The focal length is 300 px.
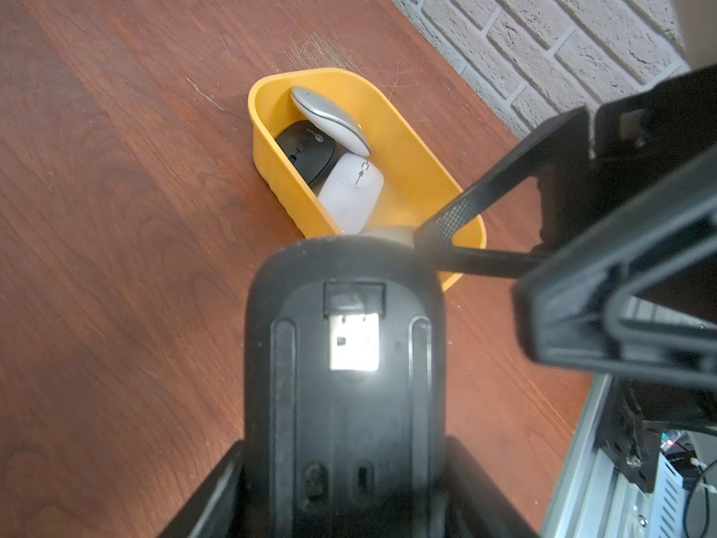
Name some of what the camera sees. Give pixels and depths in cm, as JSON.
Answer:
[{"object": "shallow yellow plastic storage box", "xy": [277, 182], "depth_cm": 28.2}, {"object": "table", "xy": [63, 232], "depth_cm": 22.0}, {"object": "black oval plastic mouse", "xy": [342, 373], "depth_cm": 6.8}]

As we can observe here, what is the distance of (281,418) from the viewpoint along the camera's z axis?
2.60 inches

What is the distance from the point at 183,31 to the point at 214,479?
0.468 meters

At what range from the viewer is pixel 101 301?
0.692 feet

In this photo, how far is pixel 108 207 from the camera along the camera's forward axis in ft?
0.790

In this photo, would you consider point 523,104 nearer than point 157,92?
No

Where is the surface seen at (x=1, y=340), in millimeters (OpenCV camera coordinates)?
(-226, 42, 181)

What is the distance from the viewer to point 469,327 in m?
0.335

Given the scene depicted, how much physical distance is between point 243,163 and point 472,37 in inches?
23.19

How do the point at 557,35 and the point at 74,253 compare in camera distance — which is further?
the point at 557,35

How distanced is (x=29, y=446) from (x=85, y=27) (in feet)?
1.229

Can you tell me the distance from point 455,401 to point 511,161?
224 millimetres

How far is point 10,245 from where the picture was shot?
0.668ft

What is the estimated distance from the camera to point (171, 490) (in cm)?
18.2

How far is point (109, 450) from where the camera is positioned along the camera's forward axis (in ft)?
0.588

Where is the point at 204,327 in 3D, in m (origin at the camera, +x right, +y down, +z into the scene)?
(-0.121, 0.043, 0.230)

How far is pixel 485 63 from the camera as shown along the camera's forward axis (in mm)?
639

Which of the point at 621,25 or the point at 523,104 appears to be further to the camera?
the point at 523,104
